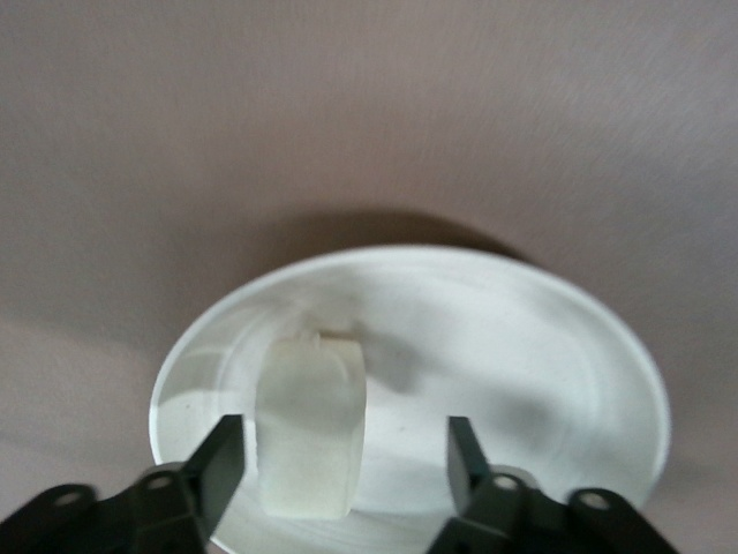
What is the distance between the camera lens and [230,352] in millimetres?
174

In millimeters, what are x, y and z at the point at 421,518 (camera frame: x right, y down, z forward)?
(25, 121, 228)

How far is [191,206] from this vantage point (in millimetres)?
152

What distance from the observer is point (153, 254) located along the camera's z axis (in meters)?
0.162

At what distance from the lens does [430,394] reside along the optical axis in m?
0.186

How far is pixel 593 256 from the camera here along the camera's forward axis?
15.6 centimetres

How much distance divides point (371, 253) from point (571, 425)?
0.381 ft

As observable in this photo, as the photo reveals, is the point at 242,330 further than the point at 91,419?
No

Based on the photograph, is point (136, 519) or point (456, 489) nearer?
point (136, 519)

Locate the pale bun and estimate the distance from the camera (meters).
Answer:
(309,421), 0.148 meters

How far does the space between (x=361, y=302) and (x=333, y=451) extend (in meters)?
0.052

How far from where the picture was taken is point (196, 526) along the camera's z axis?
8.7 centimetres

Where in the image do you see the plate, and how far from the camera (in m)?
[519,358], 0.173 m

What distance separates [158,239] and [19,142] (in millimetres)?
51

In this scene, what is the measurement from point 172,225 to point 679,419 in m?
0.219

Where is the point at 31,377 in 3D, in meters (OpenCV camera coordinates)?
(-0.149, 0.042, 0.193)

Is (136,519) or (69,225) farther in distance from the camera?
(69,225)

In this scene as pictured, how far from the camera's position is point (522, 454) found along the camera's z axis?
0.656ft

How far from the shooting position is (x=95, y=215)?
0.155 meters
